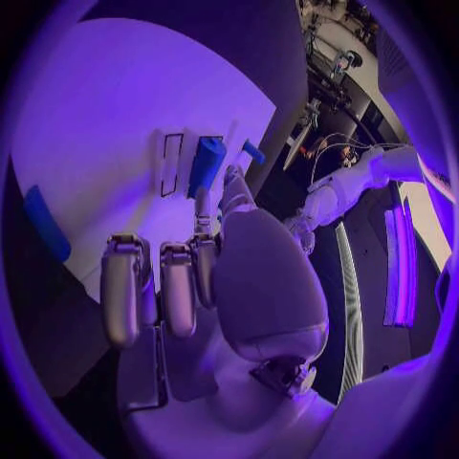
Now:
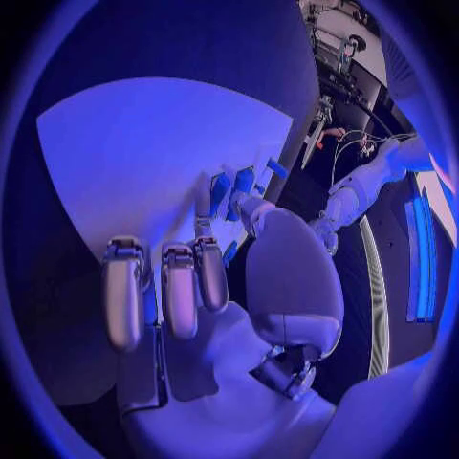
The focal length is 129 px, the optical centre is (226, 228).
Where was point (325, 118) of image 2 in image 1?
[311, 123]
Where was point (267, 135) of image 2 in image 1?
[245, 112]
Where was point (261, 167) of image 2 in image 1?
[236, 147]
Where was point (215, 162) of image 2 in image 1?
[180, 121]
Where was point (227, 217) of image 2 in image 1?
[191, 190]
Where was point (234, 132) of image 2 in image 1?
[206, 93]
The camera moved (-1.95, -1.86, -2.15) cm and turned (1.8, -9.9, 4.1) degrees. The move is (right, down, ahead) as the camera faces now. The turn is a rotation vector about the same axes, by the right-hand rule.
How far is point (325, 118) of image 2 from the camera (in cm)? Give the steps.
Same point in image 1: (311, 123)
Lens distortion: too large to triangulate
Estimated depth ≈ 94.9 cm
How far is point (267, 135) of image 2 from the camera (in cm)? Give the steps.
Same point in image 1: (245, 112)
Lens distortion: too large to triangulate
Estimated depth ≈ 19.6 cm
